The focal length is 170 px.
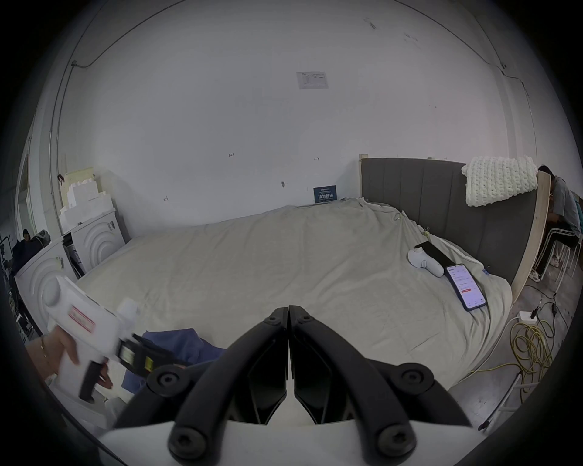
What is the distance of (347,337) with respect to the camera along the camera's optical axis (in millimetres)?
295

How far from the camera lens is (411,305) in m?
0.322

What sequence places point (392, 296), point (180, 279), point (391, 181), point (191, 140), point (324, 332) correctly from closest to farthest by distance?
point (324, 332) → point (392, 296) → point (180, 279) → point (391, 181) → point (191, 140)

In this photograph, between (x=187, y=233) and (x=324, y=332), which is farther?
(x=187, y=233)

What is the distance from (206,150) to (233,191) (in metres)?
0.381

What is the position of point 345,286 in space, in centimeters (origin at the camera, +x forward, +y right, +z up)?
(42.7, 14.2, -14.0)

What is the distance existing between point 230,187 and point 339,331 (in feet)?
3.854

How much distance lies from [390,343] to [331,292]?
19.6 cm

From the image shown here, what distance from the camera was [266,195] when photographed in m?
1.246

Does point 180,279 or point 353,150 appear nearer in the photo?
point 180,279

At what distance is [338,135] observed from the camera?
1121 mm

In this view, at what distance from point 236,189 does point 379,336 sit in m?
1.221

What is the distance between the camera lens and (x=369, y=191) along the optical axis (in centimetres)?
105.6

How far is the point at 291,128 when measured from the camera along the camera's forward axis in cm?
108.4

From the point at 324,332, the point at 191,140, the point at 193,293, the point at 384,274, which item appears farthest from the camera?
the point at 191,140

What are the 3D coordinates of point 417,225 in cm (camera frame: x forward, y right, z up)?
(58.4, 51.0, 3.4)

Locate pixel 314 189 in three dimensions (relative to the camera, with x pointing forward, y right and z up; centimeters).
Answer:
(126.0, 16.8, 33.3)

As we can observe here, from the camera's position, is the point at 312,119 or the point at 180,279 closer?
the point at 180,279

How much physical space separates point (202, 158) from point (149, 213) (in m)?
0.711

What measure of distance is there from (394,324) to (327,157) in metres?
1.169

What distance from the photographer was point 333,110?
104.6 cm

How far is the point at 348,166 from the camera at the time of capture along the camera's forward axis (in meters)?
1.214

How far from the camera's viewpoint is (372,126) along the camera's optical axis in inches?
43.27
